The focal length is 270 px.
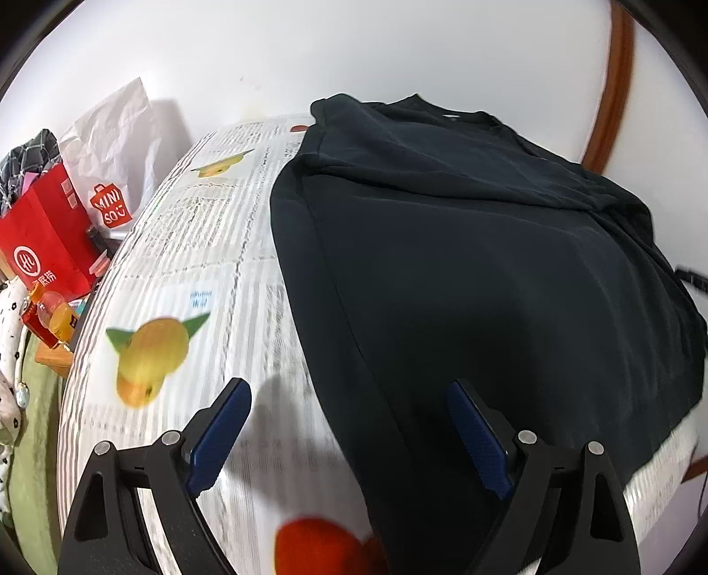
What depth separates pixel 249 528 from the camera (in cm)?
8.3

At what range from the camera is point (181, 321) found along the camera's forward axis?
5.70 inches

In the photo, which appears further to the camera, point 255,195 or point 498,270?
point 255,195

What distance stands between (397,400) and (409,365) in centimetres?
1.9

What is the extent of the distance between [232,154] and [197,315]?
25.1 cm

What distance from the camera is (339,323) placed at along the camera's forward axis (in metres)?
0.140

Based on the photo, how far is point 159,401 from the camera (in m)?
0.113

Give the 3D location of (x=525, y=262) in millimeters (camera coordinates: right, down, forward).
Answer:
(130, -32, 171)

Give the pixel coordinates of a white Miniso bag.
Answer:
(115, 155)

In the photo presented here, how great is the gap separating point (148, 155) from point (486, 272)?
21.01 inches

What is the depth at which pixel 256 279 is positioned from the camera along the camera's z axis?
166 mm

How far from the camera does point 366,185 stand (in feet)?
0.700

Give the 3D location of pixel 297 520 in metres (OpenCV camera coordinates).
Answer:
(-0.022, 0.091, 0.088)

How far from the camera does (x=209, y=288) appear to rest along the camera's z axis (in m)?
0.161

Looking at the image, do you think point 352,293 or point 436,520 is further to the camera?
point 352,293

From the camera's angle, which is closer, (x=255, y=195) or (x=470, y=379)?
(x=470, y=379)

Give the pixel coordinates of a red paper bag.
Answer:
(44, 248)

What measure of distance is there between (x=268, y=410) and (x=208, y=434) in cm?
4.8

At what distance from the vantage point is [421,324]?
0.142 metres
